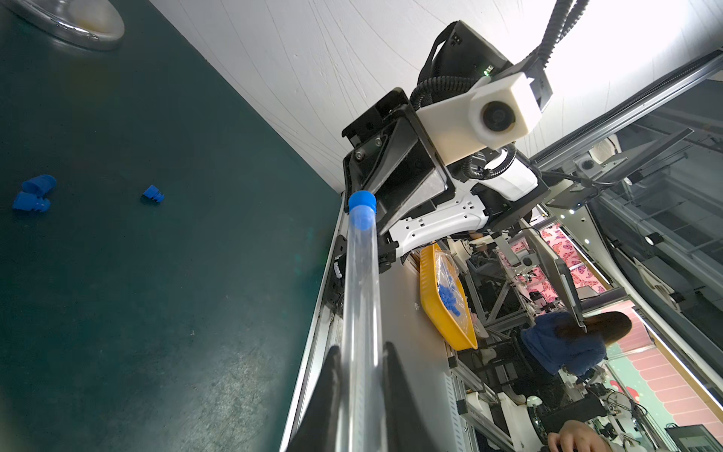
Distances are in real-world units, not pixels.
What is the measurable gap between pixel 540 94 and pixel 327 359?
193 millimetres

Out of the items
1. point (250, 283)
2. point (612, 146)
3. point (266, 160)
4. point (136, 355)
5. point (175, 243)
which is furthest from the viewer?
point (612, 146)

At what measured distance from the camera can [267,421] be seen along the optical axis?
0.314m

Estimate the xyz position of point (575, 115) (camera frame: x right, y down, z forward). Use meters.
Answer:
(0.573, -0.252, 0.663)

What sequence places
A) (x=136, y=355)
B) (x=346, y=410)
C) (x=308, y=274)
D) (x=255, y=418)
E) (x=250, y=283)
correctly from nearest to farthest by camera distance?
(x=346, y=410) < (x=136, y=355) < (x=255, y=418) < (x=250, y=283) < (x=308, y=274)

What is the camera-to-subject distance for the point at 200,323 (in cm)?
31.3

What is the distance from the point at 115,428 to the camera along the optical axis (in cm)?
22.1

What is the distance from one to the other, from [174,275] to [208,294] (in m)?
0.046

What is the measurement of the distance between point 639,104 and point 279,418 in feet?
3.236

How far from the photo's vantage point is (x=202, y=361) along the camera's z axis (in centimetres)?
29.4

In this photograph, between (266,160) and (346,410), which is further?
(266,160)

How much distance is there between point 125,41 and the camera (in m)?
0.446

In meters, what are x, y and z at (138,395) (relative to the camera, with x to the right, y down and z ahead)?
(-0.209, 0.159, 0.242)

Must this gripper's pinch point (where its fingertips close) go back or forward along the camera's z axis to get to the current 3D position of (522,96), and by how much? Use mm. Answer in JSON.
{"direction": "forward", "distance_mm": 61}

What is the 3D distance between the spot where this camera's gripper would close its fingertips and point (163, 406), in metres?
0.277

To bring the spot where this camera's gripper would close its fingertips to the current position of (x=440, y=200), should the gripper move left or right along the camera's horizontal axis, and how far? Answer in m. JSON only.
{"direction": "right", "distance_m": 0.077}

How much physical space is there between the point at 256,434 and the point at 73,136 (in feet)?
1.325

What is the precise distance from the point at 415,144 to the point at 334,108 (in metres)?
0.551

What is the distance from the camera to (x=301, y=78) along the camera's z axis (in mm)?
658

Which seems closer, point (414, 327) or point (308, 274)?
point (308, 274)

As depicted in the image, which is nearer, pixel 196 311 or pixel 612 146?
pixel 196 311

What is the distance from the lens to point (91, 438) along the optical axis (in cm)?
20.9

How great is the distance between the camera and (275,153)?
2.045 ft

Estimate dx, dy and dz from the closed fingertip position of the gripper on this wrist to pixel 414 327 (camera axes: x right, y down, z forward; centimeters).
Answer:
(16.2, 23.7, 61.7)

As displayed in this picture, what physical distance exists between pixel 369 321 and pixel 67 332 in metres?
0.302

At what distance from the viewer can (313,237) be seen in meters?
0.573

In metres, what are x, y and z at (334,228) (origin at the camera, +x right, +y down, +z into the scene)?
(-0.058, 0.025, 0.662)
